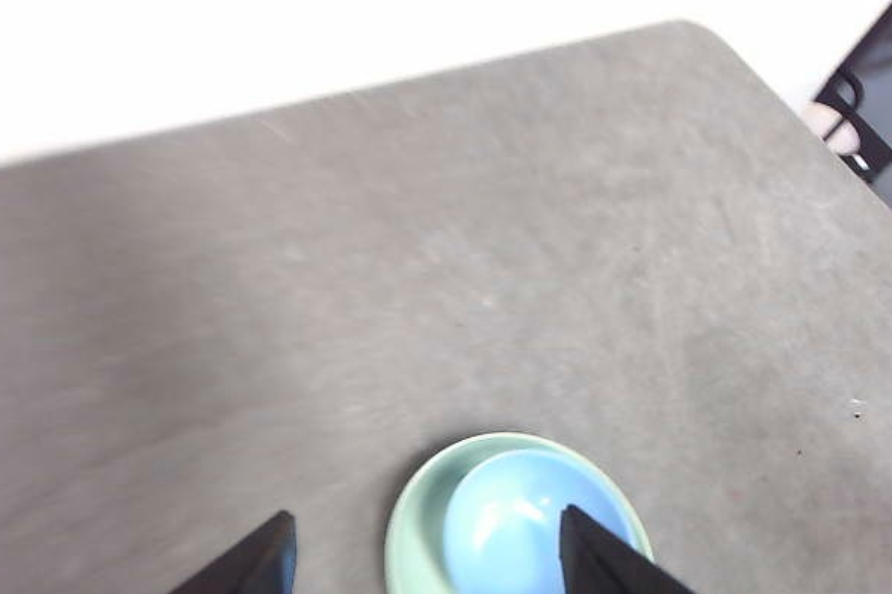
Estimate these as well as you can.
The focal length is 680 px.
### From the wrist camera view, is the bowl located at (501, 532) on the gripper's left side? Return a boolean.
False

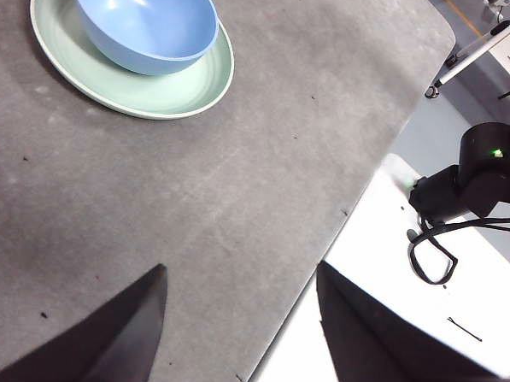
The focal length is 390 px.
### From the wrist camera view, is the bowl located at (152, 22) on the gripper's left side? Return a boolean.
True

